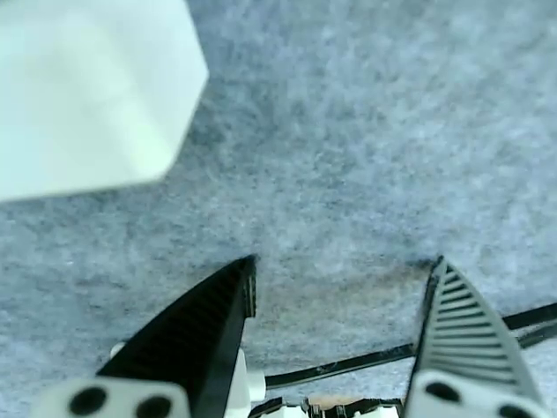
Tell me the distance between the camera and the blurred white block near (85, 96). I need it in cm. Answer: 4.1 centimeters from the camera.
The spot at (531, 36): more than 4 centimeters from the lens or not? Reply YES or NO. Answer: YES
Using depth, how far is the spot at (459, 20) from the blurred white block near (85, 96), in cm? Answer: roughly 6.1 centimeters
